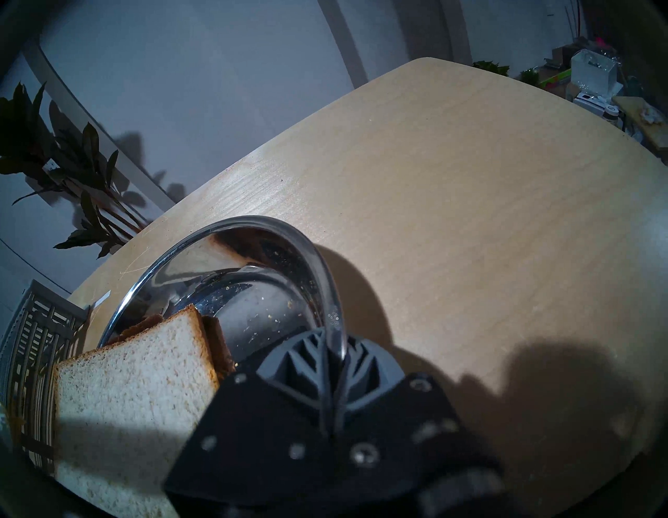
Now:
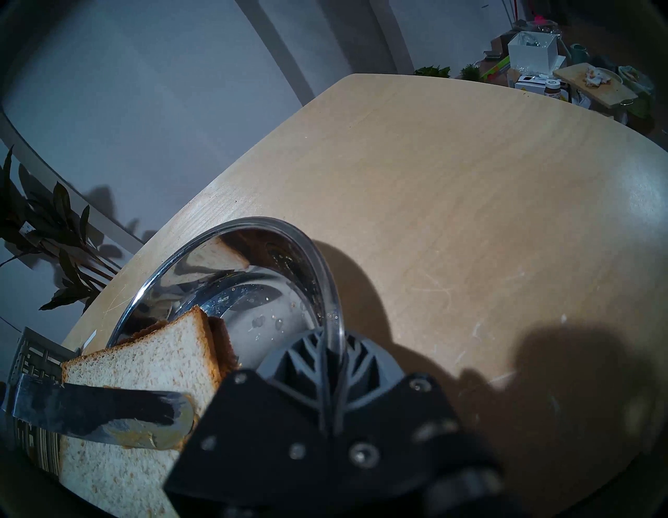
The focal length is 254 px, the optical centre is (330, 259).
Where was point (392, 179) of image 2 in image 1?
[480, 196]
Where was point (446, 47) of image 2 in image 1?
[508, 46]
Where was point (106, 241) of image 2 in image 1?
[130, 188]
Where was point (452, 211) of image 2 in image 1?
[552, 257]
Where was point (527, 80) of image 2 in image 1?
[586, 98]
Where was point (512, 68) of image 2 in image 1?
[572, 82]
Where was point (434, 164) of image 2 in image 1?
[533, 190]
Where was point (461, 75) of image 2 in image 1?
[520, 77]
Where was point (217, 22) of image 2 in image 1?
out of view
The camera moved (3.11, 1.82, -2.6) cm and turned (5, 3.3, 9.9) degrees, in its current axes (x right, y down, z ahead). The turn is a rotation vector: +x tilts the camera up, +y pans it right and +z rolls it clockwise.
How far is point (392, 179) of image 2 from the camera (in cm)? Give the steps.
Match in image 1: (480, 196)
Lens distortion: too large to triangulate
Estimated depth ≈ 18.2 cm
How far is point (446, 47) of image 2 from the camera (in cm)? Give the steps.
Match in image 1: (508, 46)
Lens distortion: too large to triangulate
Estimated depth ≈ 148.6 cm
